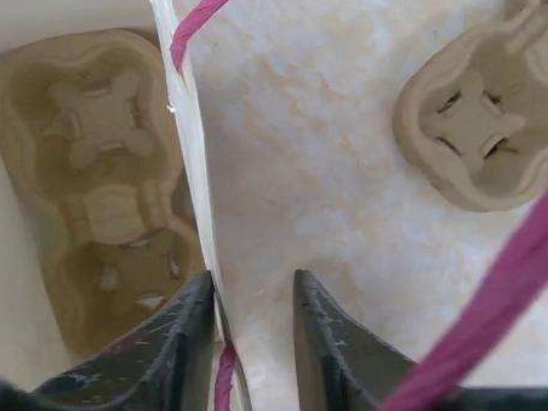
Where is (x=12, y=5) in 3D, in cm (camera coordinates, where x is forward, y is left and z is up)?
(25.4, 12.8, 9.8)

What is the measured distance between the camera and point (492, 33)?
0.327 metres

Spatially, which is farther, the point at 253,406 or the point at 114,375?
the point at 253,406

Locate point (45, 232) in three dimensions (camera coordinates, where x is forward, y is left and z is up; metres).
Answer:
(0.322, 0.141, -0.017)

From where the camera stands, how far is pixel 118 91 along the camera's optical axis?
337mm

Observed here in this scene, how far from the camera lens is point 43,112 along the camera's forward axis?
12.51 inches

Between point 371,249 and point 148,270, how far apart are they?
0.541ft

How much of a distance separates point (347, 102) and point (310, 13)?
0.233 ft

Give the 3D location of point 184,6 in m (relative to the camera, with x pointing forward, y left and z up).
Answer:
(0.384, 0.066, 0.146)

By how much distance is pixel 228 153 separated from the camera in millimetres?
388

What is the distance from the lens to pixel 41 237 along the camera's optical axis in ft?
1.056

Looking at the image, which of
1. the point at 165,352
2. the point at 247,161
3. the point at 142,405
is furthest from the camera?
the point at 247,161

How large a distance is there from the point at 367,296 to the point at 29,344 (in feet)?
0.767

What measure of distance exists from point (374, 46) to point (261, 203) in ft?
0.474

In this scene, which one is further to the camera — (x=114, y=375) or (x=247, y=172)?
(x=247, y=172)

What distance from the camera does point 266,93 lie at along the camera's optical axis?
15.33 inches

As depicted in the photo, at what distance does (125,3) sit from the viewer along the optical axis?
285 millimetres

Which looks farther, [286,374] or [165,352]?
[286,374]

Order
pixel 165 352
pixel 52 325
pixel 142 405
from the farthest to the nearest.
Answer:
pixel 52 325 > pixel 165 352 > pixel 142 405

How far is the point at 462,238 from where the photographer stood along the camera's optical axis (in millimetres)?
401

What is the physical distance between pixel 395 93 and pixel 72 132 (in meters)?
0.232

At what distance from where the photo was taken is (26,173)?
311 mm

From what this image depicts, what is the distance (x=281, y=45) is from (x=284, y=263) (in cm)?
16.2
